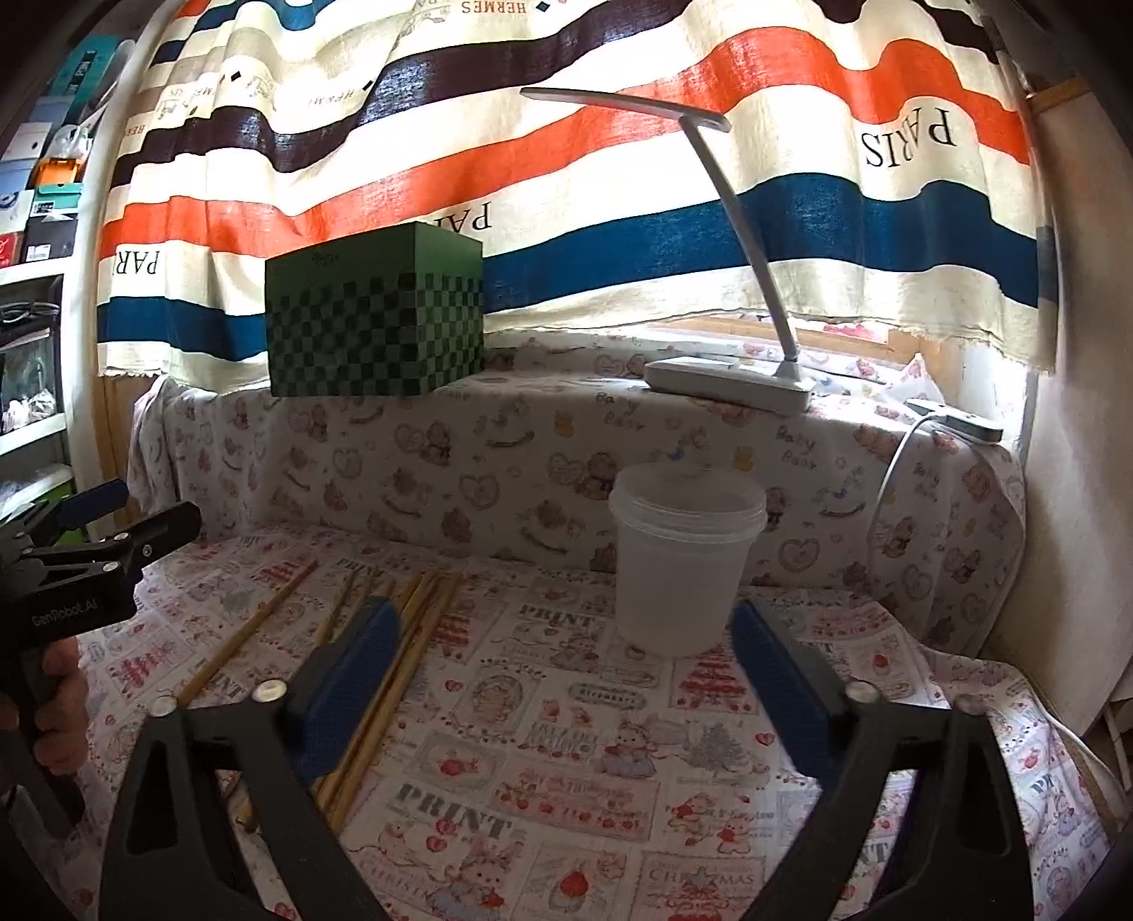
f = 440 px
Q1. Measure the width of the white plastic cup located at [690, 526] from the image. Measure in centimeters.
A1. Something like 7.7 centimeters.

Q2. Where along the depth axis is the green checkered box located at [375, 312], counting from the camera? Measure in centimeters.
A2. 29.0 centimeters.

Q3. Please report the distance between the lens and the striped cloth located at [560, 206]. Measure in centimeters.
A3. The depth is 37.0 centimeters.

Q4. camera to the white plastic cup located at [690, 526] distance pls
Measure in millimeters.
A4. The depth is 220 millimeters.

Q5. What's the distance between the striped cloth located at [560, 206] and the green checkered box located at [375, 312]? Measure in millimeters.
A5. approx 214 millimeters

